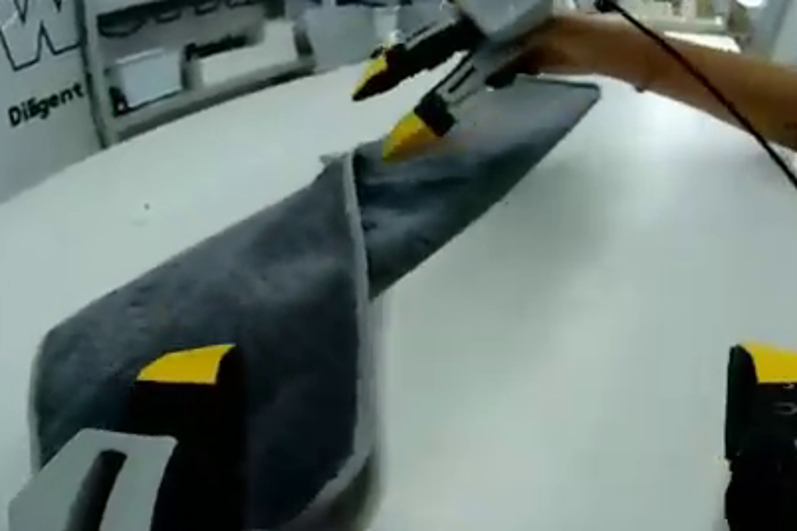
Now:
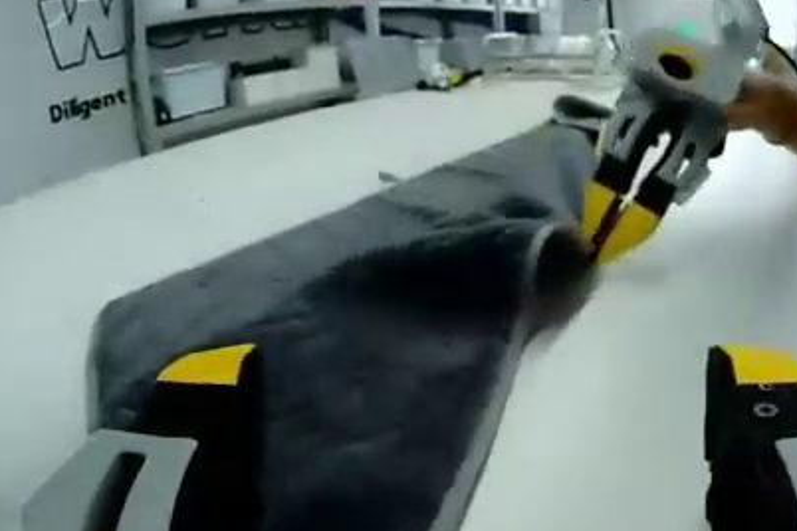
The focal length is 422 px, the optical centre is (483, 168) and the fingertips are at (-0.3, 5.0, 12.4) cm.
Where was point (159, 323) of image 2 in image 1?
[95, 352]
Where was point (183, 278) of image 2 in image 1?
[119, 297]
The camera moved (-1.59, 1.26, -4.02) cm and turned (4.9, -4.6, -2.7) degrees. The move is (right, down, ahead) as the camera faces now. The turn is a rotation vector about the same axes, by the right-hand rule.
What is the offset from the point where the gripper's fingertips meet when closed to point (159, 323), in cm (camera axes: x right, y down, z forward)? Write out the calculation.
Same point in image 1: (95, 352)
Lens distortion: too large to triangulate
Estimated depth ≈ 19.9 cm
Right of the camera ≈ -21.0 cm
Down from the camera ≈ 10.1 cm
Offset = (right, down, depth) − fingertips = (-21.0, 10.1, 19.9) − (-0.3, 5.0, 12.4) = (-20.7, 5.1, 7.5) cm
Would the fingertips close on that exact spot? no
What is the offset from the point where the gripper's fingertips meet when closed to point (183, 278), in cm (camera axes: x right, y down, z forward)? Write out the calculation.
Same point in image 1: (119, 297)
Lens distortion: too large to triangulate
Estimated depth ≈ 25.8 cm
Right of the camera ≈ -23.2 cm
Down from the camera ≈ 8.5 cm
Offset = (right, down, depth) − fingertips = (-23.2, 8.5, 25.8) − (-0.3, 5.0, 12.4) = (-22.9, 3.5, 13.4) cm
Would the fingertips close on that exact spot? no
